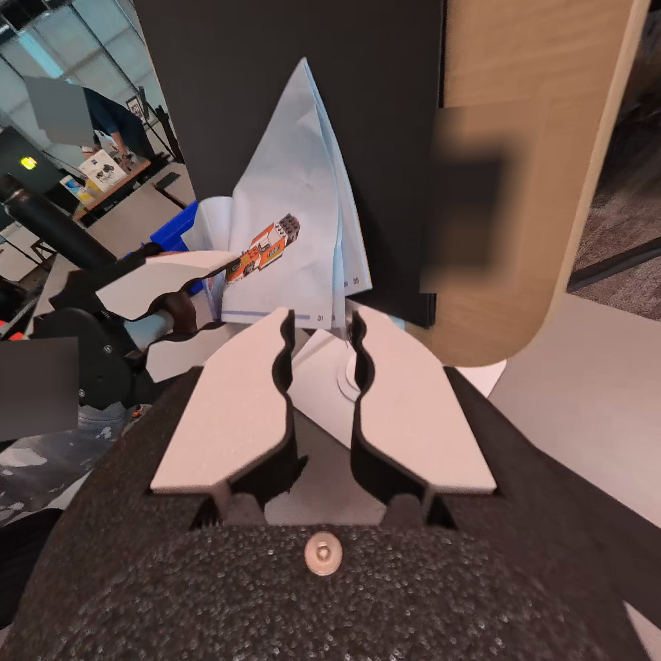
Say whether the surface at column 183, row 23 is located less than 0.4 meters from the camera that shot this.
yes

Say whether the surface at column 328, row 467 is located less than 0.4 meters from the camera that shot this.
yes

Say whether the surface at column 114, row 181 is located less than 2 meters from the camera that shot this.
no

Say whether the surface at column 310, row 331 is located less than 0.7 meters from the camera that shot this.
yes

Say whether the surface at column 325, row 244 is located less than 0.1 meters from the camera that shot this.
no

